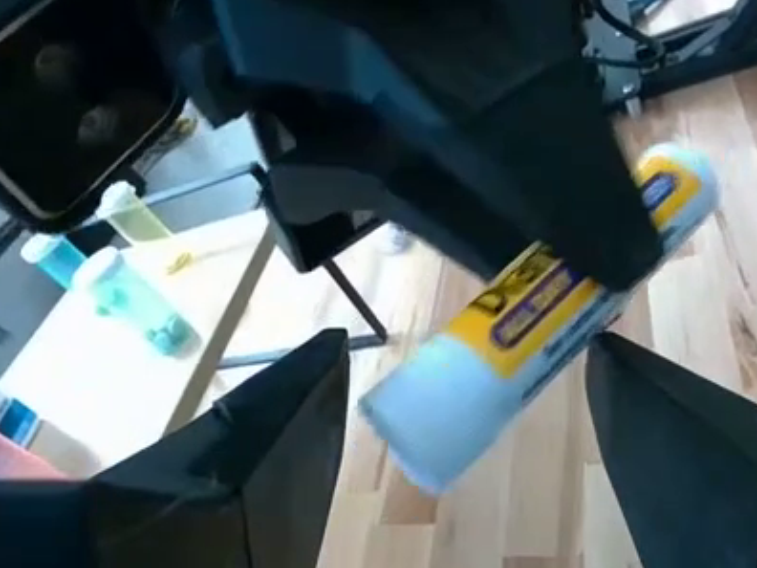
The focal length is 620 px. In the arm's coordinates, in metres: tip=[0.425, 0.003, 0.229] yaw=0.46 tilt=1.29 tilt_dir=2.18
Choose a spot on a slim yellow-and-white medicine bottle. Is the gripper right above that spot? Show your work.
Slim yellow-and-white medicine bottle: at (534, 318)
Going straight down, the gripper lands at: (479, 361)
Error right in the image ≈ 0.013 m
Error up in the image ≈ 0.000 m
Image right, in the arm's axes = (cos(yaw), sin(yaw)) = (cos(0.46), sin(0.46)) = (0.896, 0.444)
Image up, in the arm's axes = (-sin(yaw), cos(yaw)) = (-0.444, 0.896)
Move = error right × image right + error up × image up = 0.013 × (0.896, 0.444) + 0.000 × (-0.444, 0.896) = (0.012, 0.006) m
New position = tip + move = (0.425, 0.003) + (0.012, 0.006) = (0.437, 0.009) m
Distance to move = √(0.012² + 0.006²) = 0.013 m
Lined up (within 0.02 m)? 0.013 < 0.02, so yes
